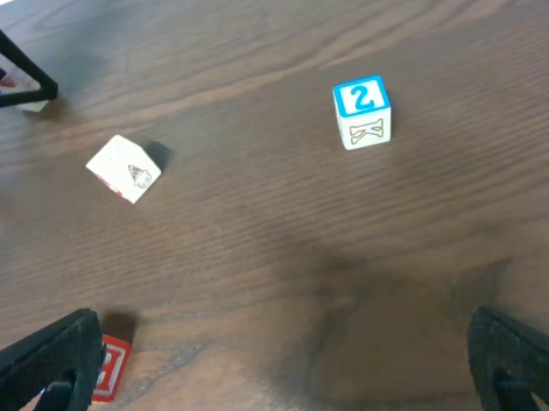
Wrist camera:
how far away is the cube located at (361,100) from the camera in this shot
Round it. About 22 cm.
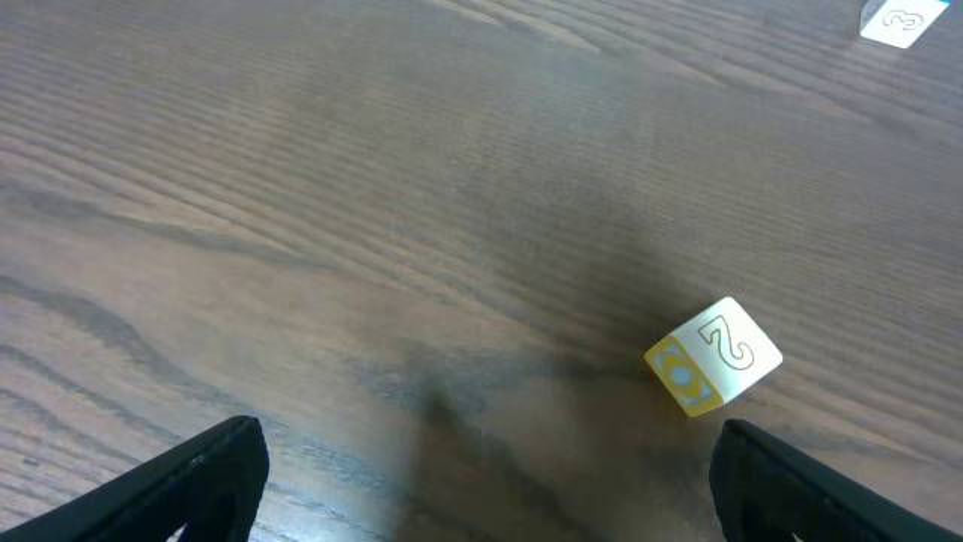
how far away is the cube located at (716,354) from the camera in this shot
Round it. About 17 cm.
